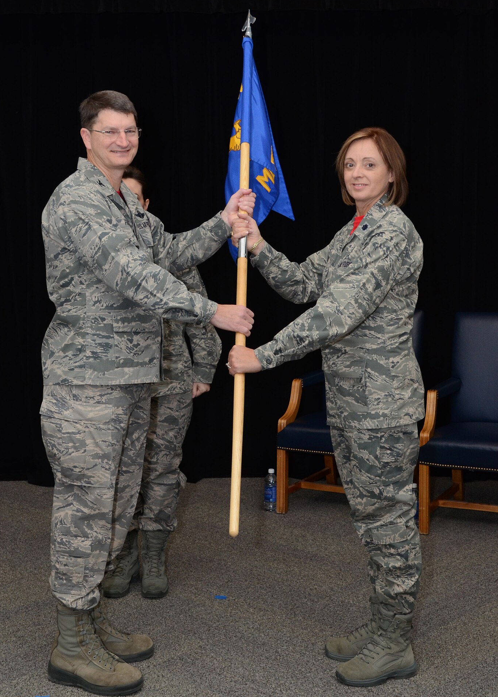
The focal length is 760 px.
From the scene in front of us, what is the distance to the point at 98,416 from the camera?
229 centimetres

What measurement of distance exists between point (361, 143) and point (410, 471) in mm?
1030

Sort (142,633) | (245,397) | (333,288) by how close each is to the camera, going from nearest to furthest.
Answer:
(333,288) < (142,633) < (245,397)

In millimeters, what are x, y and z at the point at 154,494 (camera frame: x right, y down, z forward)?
(-387, 597, 3087)

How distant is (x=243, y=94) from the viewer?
2.62 metres

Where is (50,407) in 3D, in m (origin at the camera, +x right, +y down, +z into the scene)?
(-0.61, 0.18, 2.30)

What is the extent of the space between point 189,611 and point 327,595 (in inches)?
22.1

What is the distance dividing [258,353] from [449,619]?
4.42 feet

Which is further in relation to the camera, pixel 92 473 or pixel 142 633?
pixel 142 633

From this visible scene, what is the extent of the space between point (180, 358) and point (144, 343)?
0.79m

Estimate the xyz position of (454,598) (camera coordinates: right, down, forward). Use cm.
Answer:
(81, 99, 299)

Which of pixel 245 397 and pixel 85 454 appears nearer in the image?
pixel 85 454

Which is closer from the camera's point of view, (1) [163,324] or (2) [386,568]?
(2) [386,568]

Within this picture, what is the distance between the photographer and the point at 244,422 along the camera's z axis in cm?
480

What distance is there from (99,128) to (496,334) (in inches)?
108

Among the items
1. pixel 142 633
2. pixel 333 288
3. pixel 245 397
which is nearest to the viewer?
pixel 333 288

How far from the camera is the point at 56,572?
90.9 inches

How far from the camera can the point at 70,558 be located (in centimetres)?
229

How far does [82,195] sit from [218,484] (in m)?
2.73

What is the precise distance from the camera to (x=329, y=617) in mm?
2815

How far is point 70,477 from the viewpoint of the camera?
2299mm

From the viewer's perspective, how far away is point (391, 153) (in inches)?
92.3

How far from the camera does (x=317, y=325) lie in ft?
7.16
